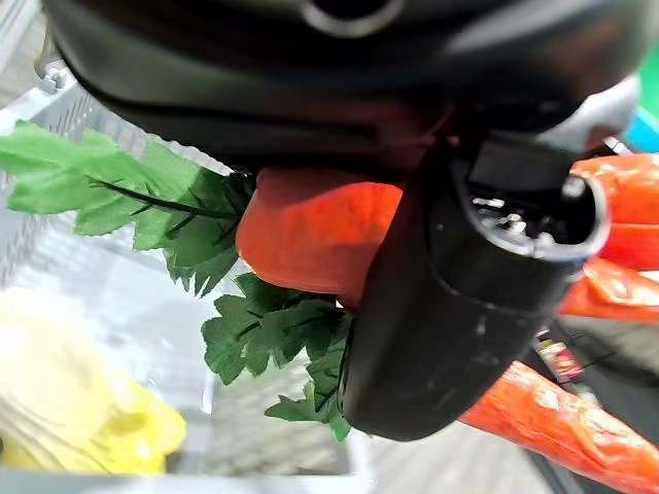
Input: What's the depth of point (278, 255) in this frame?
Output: 79 millimeters
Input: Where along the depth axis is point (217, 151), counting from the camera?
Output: 74 millimeters
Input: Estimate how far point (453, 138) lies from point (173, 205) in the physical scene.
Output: 88 millimeters
